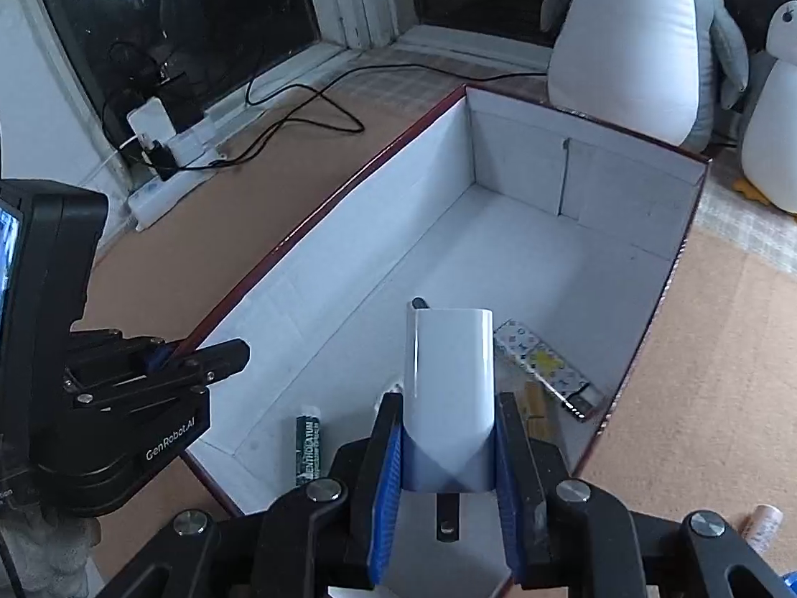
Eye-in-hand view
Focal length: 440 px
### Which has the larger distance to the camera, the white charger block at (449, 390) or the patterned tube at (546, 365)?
the patterned tube

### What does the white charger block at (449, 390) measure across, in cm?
2.3 cm

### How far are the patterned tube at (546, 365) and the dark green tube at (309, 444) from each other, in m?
0.155 m

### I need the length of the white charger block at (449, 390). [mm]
48 mm

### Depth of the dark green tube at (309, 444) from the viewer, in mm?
251 mm

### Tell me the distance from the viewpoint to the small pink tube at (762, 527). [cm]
18.4 cm

